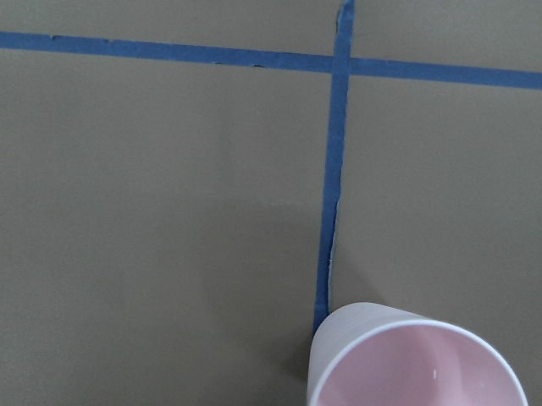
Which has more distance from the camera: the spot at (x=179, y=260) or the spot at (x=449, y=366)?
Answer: The spot at (x=179, y=260).
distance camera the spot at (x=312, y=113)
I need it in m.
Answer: 0.223 m.
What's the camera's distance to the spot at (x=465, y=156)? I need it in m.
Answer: 0.221 m.
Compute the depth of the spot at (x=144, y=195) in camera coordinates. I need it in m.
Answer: 0.221 m.
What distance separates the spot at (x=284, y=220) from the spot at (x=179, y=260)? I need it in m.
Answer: 0.062 m.
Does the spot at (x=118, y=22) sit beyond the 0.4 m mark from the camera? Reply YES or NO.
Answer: NO.
